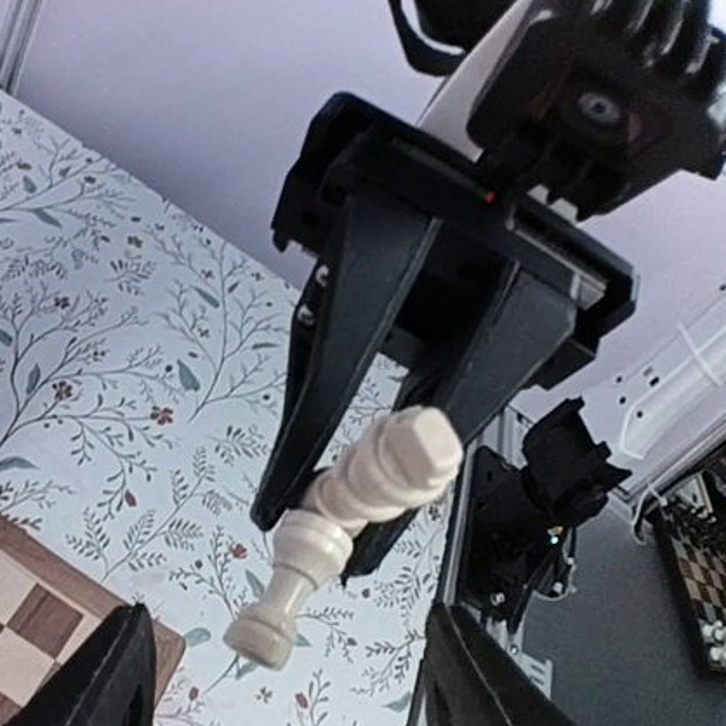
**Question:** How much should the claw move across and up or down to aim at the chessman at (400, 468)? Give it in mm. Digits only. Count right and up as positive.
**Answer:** 17, 29

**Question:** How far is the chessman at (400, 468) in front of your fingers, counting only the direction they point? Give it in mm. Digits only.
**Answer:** 11

